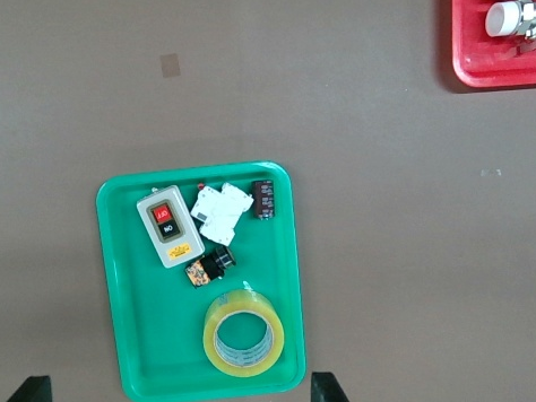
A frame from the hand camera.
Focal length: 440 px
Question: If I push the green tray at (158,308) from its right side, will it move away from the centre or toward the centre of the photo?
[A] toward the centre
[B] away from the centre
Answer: B

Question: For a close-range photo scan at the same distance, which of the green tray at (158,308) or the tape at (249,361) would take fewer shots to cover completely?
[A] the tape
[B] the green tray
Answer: A

